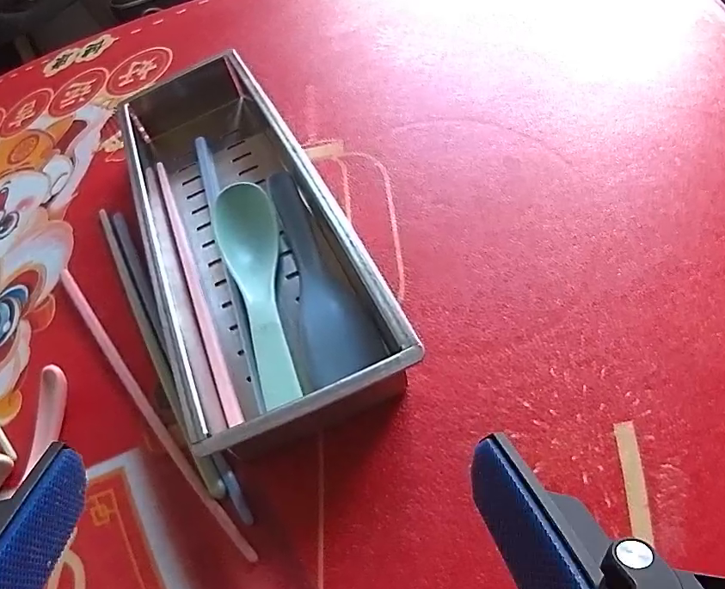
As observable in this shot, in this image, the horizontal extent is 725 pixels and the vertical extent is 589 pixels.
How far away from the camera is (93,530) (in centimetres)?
21.4

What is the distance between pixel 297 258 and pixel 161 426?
0.109 meters

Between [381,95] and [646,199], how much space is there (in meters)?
0.191

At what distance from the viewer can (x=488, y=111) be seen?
0.331 metres

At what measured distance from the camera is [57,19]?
3.421ft

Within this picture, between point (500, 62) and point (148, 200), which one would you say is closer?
point (148, 200)

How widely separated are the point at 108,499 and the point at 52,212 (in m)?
0.238

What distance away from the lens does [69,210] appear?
34.8 cm

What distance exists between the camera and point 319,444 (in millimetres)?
227

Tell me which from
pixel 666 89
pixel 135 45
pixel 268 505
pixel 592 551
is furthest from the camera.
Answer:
pixel 135 45

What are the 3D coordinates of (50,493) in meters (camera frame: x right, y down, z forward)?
(-0.061, 0.040, 0.087)

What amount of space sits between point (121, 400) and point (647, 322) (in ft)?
0.885

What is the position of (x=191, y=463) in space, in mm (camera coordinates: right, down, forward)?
(-78, 78, 228)

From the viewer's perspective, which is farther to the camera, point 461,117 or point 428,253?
point 461,117

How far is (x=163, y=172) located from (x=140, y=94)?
0.221 feet

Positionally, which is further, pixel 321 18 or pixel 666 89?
pixel 321 18

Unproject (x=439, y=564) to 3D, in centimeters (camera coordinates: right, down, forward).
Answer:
(3.4, 10.6, 19.2)

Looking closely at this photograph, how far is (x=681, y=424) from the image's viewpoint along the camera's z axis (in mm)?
204

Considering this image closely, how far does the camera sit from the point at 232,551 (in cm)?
20.4

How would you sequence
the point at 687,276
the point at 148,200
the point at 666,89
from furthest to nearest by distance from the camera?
the point at 666,89, the point at 148,200, the point at 687,276

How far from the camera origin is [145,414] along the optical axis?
242 millimetres

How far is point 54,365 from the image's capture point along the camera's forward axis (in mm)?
273

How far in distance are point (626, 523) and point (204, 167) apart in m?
0.318
